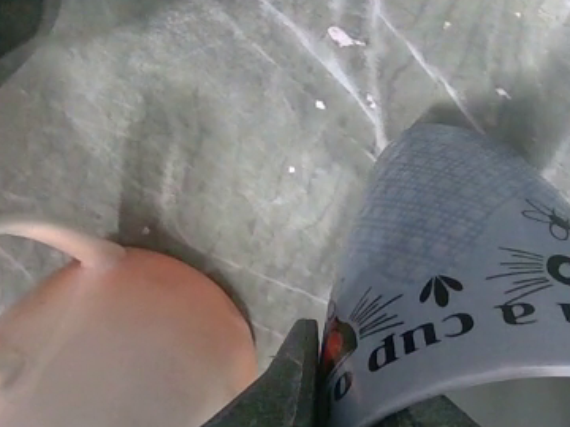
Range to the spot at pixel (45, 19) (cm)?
16.0 cm

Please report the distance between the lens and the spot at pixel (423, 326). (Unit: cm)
9.3 cm

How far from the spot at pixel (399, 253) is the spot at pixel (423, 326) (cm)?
2.0 cm

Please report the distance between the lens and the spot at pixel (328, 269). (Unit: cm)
20.6 cm

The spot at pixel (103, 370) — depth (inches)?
6.7 in

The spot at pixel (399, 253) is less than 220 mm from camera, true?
yes

